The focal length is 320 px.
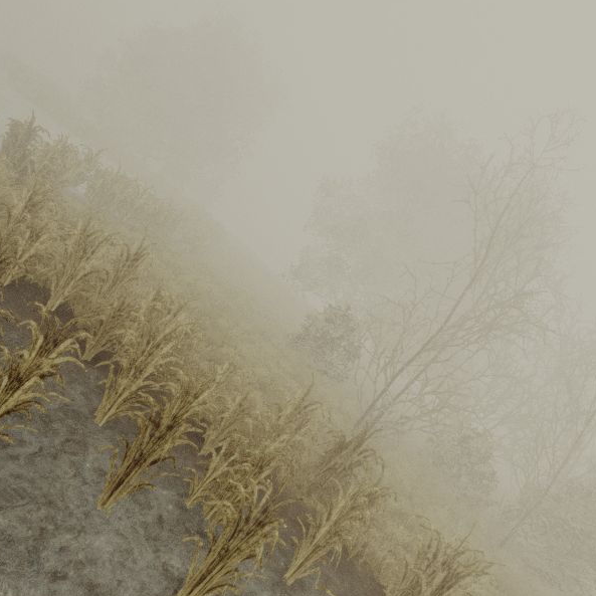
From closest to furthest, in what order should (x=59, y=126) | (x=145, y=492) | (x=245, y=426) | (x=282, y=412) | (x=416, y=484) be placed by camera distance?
(x=145, y=492) → (x=282, y=412) → (x=245, y=426) → (x=416, y=484) → (x=59, y=126)

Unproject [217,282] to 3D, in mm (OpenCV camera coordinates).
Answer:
(-3759, -707, 14955)

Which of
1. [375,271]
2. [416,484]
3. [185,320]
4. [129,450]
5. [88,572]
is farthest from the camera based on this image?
[375,271]

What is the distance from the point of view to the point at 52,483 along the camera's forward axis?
3.48 m

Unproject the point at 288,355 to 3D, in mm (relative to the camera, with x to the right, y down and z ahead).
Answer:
(-359, 2216, 12441)

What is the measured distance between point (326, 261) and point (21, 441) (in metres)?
19.4

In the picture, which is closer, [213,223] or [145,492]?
[145,492]

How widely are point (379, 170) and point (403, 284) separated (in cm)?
998

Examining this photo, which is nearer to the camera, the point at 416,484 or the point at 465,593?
the point at 465,593

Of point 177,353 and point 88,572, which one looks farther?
point 177,353

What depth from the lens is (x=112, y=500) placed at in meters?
3.60

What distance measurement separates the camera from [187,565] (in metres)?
3.73

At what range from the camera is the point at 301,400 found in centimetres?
584

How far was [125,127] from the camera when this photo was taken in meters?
30.3

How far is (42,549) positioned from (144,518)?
1.07 metres

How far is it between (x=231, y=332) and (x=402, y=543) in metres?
6.59

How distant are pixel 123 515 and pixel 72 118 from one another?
111 ft

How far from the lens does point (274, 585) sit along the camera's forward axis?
4.26m

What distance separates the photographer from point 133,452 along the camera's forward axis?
3.49 m

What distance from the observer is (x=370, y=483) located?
5429mm

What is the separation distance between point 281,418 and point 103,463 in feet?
9.94

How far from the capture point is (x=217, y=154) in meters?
32.0
